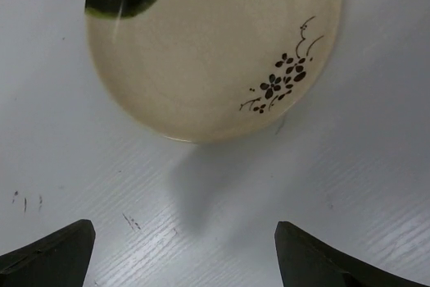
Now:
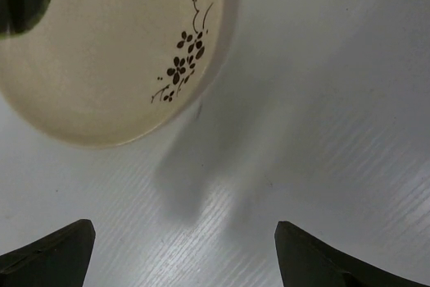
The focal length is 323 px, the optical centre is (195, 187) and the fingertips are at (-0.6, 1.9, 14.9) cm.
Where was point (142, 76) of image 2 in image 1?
[235, 83]
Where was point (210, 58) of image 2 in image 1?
[311, 84]
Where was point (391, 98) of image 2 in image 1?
out of view
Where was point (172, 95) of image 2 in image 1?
[263, 108]
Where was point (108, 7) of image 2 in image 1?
[216, 14]
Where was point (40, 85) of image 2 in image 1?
[132, 70]
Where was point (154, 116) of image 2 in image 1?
[241, 123]
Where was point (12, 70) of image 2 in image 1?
[108, 50]
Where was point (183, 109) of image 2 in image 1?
[274, 124]
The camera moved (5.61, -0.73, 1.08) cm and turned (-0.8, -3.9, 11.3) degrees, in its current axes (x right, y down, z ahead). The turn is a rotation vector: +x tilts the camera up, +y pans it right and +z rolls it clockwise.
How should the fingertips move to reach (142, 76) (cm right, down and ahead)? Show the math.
Match in image 1: (235, 83)
Lens distortion: small
With the camera's turn undone = (235, 83) rotated by (0.8, 3.9, -11.3) degrees = (236, 69)
Disparity in x = 236 - 142 = 94 px
Pixels from centre = 236 - 195 = 41 px
Depth = (focal length * move right - pixels from centre * move ahead) / disparity = (323 * 5.61 - 41 * 1.08) / 94 = (1812.03 - 44.28) / 94 = 1767.75 / 94 = 18.8 cm
Right of the camera = (x - centre x) * depth / focal length = (142 - 195) * 18.8 / 323 = -3.1 cm
Down from the camera = (y - centre y) * depth / focal length = (76 - 187) * 18.8 / 323 = -6.5 cm
From the fingertips = (right, down, depth) - fingertips = (-3.1, -6.5, 18.8) - (-0.6, 1.9, 14.9) = (-2.5, -8.4, 3.9) cm
Between the fingers? no
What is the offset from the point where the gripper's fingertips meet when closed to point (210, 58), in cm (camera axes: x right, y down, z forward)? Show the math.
Match in image 1: (311, 84)
Lens distortion: small
With the camera's turn undone = (311, 84) rotated by (0.8, 3.9, -11.3) degrees = (313, 53)
Disparity in x = 313 - 210 = 103 px
Pixels from centre = 313 - 195 = 118 px
Depth = (focal length * move right - pixels from centre * move ahead) / disparity = (323 * 5.61 - 118 * 1.08) / 103 = (1812.03 - 127.44) / 103 = 1684.59 / 103 = 16.4 cm
Right of the camera = (x - centre x) * depth / focal length = (210 - 195) * 16.4 / 323 = 0.8 cm
Down from the camera = (y - centre y) * depth / focal length = (58 - 187) * 16.4 / 323 = -6.5 cm
From the fingertips = (right, down, depth) - fingertips = (0.8, -6.5, 16.4) - (-0.6, 1.9, 14.9) = (1.4, -8.4, 1.5) cm
Between the fingers? no
